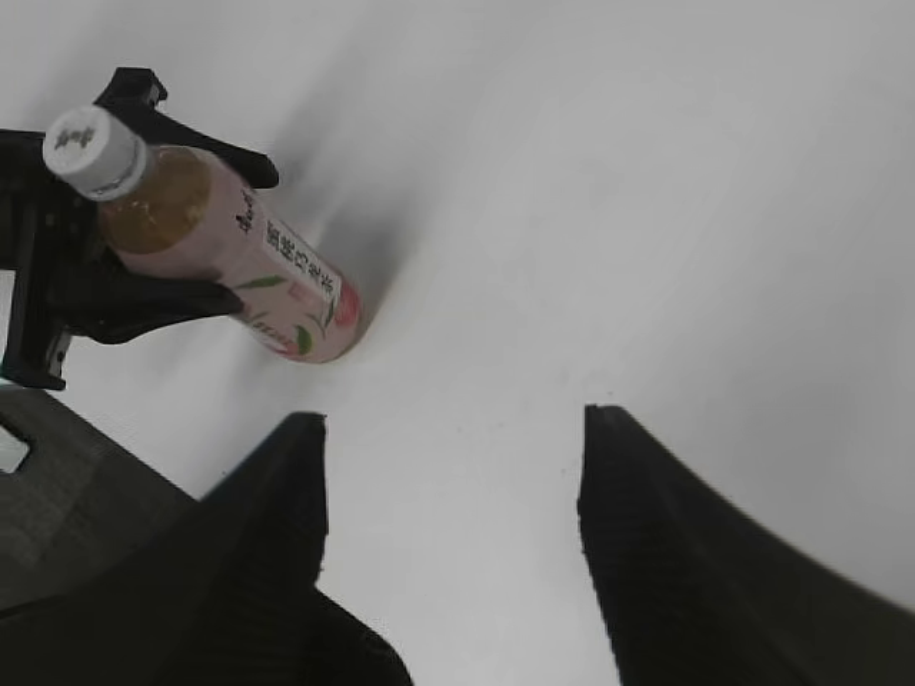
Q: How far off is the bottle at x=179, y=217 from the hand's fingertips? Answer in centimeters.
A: approx. 21.2 cm
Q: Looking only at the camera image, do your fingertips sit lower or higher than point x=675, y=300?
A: lower
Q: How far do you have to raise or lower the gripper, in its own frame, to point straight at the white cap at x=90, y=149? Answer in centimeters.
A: 2.3 cm up
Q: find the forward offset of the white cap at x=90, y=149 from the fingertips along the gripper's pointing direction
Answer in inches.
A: approx. 6.3 in
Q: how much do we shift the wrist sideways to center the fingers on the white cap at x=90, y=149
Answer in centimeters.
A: 12.7 cm to the left
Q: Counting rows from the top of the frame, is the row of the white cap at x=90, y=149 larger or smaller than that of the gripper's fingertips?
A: smaller
